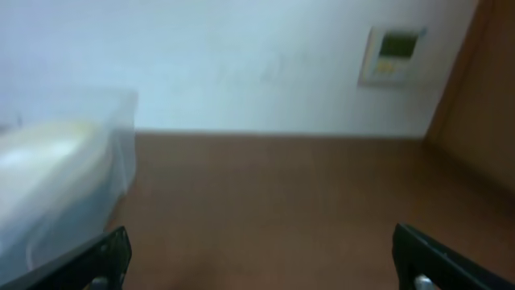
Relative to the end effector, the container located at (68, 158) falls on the left.
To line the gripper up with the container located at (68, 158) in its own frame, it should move 17.0 cm left and 3.8 cm down.
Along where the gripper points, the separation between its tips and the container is 13.5 cm.
